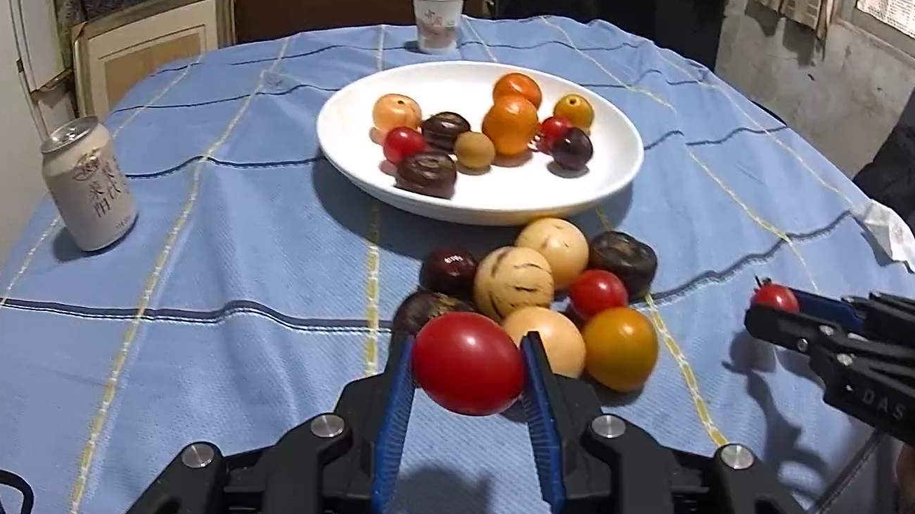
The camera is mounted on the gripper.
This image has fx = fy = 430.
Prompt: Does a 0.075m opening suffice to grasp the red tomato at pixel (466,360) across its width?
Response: yes

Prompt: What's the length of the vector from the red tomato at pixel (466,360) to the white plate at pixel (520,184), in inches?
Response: 8.5in

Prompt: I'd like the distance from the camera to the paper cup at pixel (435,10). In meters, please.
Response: 0.518m

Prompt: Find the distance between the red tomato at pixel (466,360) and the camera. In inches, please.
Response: 4.1in

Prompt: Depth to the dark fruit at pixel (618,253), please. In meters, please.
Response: 0.236m

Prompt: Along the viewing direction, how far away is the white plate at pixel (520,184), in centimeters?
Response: 30.6cm

